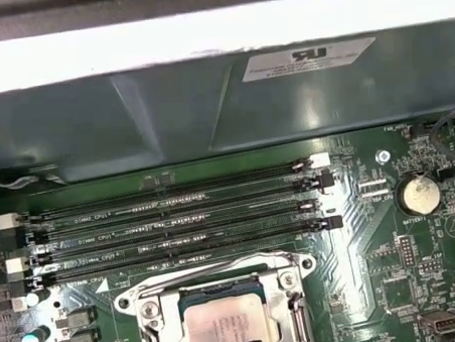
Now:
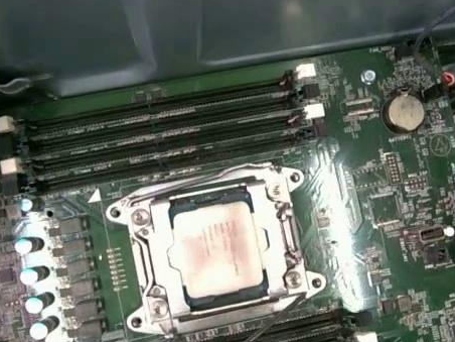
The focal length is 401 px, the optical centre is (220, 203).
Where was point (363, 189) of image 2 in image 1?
[377, 273]
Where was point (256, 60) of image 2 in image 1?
[268, 143]
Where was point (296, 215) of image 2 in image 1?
[308, 303]
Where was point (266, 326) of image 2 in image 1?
out of view
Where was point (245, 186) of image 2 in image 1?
[256, 275]
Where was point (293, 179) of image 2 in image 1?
[305, 265]
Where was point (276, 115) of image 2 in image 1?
[288, 199]
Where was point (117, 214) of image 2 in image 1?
[125, 305]
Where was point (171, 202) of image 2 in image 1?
[181, 293]
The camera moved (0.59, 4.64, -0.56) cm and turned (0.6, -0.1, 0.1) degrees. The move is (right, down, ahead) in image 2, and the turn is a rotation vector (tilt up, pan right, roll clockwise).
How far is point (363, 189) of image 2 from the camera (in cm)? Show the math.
Match in image 1: (377, 273)
Lens distortion: small
Without the rotation = (377, 273) rotated by (-0.6, 0.1, -0.1) degrees = (378, 277)
Shift in y = 277 - 189 = 88 px
Pixels from centre = 277 - 203 = 74 px
Depth = (focal length × move down - pixels from centre × move ahead) / shift = (401 × 4.64 - 74 × (-0.56)) / 88 = (1860.64 - (-41.44)) / 88 = 1902.08 / 88 = 21.6 cm
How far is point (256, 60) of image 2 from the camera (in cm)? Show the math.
Match in image 1: (268, 143)
Lens distortion: small
Without the rotation = (268, 143) rotated by (-0.6, 0.1, -0.1) degrees = (269, 147)
Shift in y = 147 - 60 = 87 px
Pixels from centre = 147 - 203 = -56 px
Depth = (focal length × move down - pixels from centre × move ahead) / shift = (401 × 4.64 - (-56) × (-0.56)) / 87 = (1860.64 - 31.36) / 87 = 1829.28 / 87 = 21.0 cm
